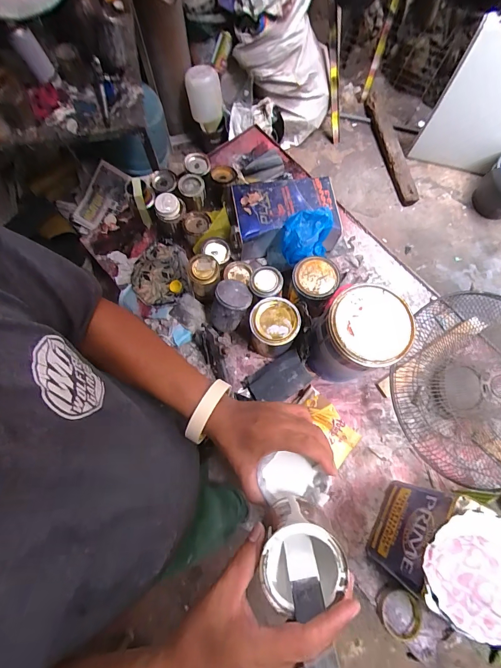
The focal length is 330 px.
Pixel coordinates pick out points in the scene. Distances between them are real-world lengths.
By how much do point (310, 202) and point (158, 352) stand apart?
58.3cm

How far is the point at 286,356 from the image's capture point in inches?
29.82

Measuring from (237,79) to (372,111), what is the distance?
832 mm

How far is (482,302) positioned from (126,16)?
128.6cm

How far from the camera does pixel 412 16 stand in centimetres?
184.4

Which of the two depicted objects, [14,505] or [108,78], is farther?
[108,78]

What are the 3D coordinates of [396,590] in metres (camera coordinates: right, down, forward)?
(0.295, 0.517, 0.674)

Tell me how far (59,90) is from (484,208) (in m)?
1.977

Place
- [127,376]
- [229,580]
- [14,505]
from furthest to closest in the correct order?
1. [127,376]
2. [229,580]
3. [14,505]

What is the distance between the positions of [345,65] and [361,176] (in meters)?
0.737

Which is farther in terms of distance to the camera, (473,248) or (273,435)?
(473,248)

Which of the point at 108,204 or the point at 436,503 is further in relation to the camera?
the point at 108,204

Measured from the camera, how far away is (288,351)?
759 mm

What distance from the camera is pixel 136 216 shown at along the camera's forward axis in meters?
0.903

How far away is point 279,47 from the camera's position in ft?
4.693

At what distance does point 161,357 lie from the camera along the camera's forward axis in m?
0.431

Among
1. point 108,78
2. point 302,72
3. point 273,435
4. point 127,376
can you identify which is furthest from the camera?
point 302,72

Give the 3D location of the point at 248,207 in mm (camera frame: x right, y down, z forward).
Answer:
(-4, -298, 787)

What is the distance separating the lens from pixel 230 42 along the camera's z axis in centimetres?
140.8

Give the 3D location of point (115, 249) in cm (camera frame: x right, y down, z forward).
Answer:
(-35.4, -22.2, 87.3)

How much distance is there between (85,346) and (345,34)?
2.435 meters

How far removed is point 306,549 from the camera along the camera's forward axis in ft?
1.003

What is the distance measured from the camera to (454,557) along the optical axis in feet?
1.564
